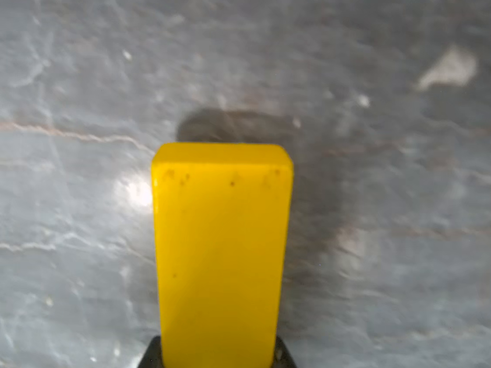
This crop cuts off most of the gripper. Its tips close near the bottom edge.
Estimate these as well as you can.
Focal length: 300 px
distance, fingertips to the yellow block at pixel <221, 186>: 2.4 inches
